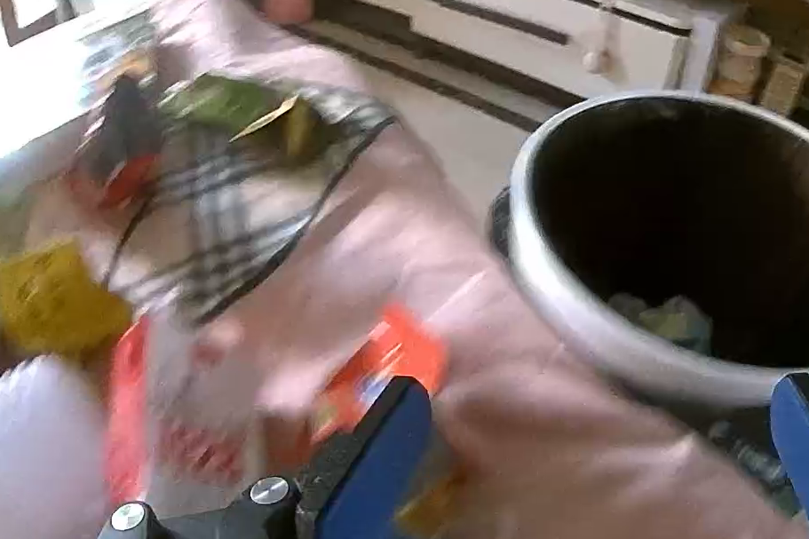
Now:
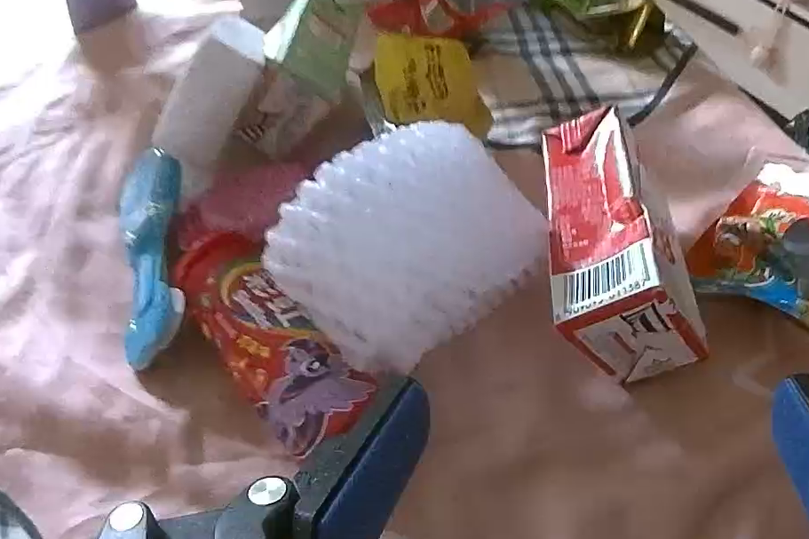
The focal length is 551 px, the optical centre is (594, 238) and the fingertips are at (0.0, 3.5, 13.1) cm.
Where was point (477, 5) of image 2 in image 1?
[127, 164]
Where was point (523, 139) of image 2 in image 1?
[161, 318]
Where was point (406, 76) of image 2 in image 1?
[21, 303]
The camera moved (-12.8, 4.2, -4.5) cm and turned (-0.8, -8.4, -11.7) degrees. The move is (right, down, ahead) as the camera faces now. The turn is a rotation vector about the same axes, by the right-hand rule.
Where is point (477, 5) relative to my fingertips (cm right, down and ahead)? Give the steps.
Match in image 1: (127, 164)
Lens distortion: too large to triangulate
Estimated depth: about 26.5 cm
Right of the camera: about -6.1 cm
Down from the camera: about -12.2 cm
Offset = (right, down, depth) - fingertips = (-6.1, -12.2, 26.5) - (0.0, 3.5, 13.1) = (-6.1, -15.7, 13.4) cm
If I closed now, would that point be between the fingertips? no
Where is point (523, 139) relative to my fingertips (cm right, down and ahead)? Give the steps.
Match in image 1: (161, 318)
Lens distortion: too large to triangulate
Estimated depth: about 25.3 cm
Right of the camera = (x - centre x) * depth / focal length = (523 - 594) * 25.3 / 551 = -3.3 cm
Down from the camera = (y - centre y) * depth / focal length = (139 - 238) * 25.3 / 551 = -4.5 cm
Offset = (right, down, depth) - fingertips = (-3.3, -4.5, 25.3) - (0.0, 3.5, 13.1) = (-3.3, -8.0, 12.2) cm
If I closed now, would that point be between the fingertips? no
